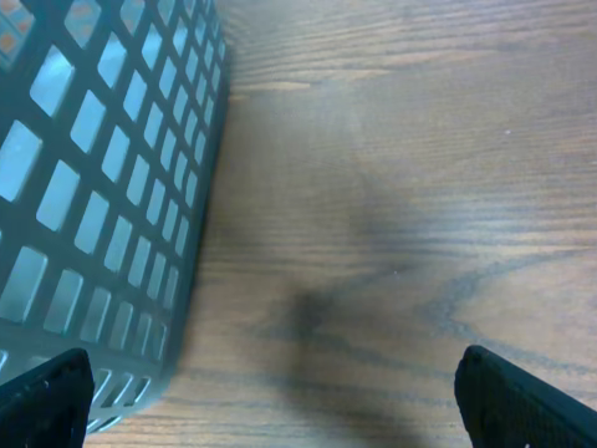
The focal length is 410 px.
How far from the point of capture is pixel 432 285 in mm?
272

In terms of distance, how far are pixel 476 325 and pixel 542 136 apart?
6.00 inches

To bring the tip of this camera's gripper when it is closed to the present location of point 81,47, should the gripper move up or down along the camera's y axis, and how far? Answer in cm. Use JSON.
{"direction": "up", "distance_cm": 10.6}

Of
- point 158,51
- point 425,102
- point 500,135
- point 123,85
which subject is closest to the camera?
point 123,85

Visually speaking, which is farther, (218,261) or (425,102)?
(425,102)

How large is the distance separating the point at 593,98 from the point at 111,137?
1.101ft

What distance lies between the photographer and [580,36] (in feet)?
1.11

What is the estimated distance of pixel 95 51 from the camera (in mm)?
168

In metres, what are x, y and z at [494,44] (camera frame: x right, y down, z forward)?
(0.166, -0.153, 0.351)

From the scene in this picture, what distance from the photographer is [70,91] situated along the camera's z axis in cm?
15.3

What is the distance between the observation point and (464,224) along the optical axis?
0.29 meters

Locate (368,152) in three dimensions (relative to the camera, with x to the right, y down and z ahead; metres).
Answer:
(0.056, -0.057, 0.327)

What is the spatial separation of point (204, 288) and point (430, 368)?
164 millimetres

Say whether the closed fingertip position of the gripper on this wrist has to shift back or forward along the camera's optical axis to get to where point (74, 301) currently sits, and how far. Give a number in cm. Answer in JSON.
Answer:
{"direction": "forward", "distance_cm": 6.5}

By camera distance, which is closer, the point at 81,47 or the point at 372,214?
the point at 81,47

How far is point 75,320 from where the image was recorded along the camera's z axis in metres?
0.16

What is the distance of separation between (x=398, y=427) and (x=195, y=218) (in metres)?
0.19

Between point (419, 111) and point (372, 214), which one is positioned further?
point (419, 111)

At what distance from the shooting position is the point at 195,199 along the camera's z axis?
0.29 metres

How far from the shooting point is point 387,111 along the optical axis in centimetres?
34.1

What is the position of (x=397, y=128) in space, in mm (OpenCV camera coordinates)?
(80, -77, 332)

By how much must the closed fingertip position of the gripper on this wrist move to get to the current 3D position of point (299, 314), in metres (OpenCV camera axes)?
(0.007, 0.028, 0.185)

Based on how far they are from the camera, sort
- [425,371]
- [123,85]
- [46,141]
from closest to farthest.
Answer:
[46,141] → [123,85] → [425,371]

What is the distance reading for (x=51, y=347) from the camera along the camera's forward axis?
148 mm

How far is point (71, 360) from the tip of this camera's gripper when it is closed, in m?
0.04

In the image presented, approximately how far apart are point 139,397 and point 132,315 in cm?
6.4

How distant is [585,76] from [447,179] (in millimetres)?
138
